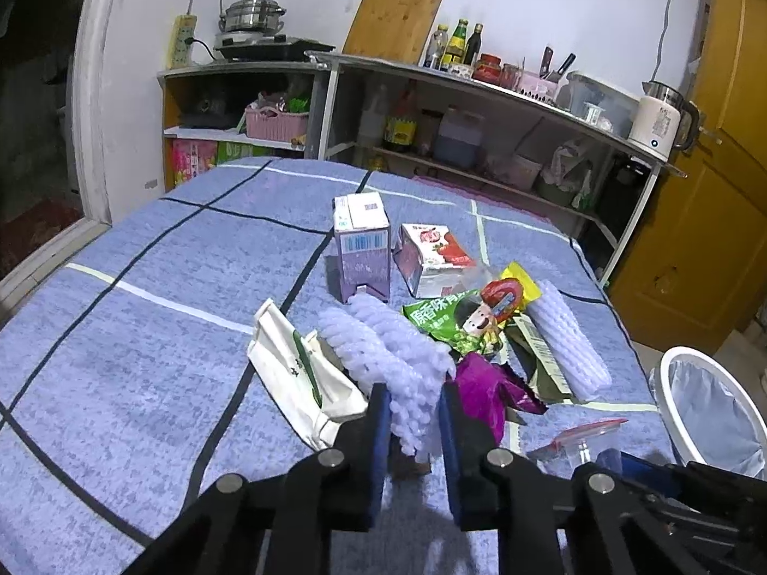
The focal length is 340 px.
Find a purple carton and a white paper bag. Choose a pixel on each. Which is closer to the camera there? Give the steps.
Purple carton: pixel (361, 253), depth ~ 22.7 cm
White paper bag: pixel (298, 373), depth ~ 16.7 cm
Compare the depths: 16.7 < 22.7
Answer: white paper bag
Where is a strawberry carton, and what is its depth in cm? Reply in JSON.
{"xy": [433, 257], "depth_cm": 28.3}
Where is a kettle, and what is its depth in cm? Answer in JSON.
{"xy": [661, 119], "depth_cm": 65.1}
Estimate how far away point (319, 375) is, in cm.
15.3
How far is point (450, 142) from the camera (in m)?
1.108
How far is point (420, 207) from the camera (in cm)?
44.0
